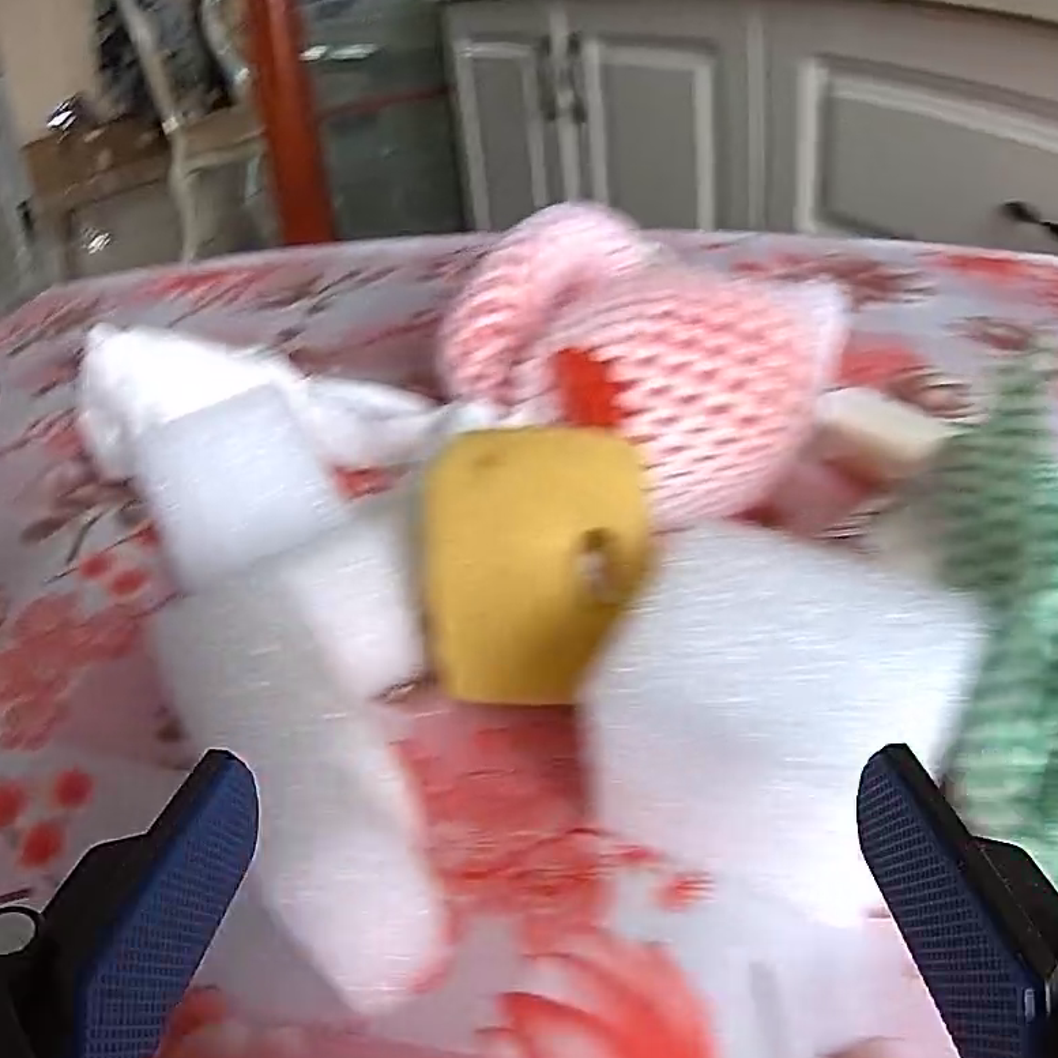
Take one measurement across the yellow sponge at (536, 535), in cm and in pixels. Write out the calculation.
Real span ≈ 6.8 cm
Endpoints: (536, 428), (536, 704)
Apparent span = 704 - 428 = 276 px
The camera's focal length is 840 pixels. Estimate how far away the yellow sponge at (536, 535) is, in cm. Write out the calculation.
Distance from the camera = focal length * real span / apparent span = 840 * 6.8 / 276 = 20.7 cm
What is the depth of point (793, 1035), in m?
0.145
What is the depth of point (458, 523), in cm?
20.3
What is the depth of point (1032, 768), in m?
0.144
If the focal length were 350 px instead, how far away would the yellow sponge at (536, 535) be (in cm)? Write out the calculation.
Distance from the camera = focal length * real span / apparent span = 350 * 6.8 / 276 = 8.6 cm
